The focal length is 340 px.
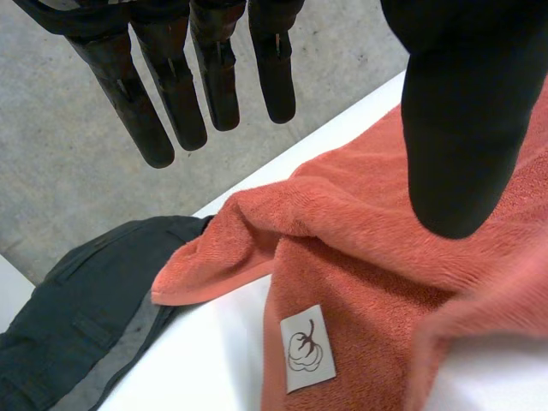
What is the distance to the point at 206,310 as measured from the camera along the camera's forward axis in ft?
1.083

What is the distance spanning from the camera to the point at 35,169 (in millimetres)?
563

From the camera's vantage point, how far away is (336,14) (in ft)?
2.223

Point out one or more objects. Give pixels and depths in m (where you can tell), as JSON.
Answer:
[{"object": "small white label", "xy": [308, 349]}, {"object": "dark garment", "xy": [95, 318], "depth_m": 0.334}]

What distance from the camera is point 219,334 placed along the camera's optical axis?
29.0cm

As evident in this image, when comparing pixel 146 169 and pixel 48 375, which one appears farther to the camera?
pixel 146 169

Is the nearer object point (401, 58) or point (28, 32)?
point (28, 32)

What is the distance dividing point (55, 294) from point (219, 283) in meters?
0.184

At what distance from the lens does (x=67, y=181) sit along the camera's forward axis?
1.915 feet

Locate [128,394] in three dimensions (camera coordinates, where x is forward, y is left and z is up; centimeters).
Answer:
(28.3, 12.5, -15.8)

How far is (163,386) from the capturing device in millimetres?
270

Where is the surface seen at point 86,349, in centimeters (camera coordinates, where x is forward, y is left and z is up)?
(31.6, 17.9, -13.4)

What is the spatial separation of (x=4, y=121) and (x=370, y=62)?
0.692 m

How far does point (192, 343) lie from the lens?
29.7 cm

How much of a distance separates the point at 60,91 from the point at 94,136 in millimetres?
86

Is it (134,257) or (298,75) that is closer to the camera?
(134,257)

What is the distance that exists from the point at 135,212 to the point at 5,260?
22.0 cm

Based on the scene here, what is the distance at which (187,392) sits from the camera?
0.253 metres
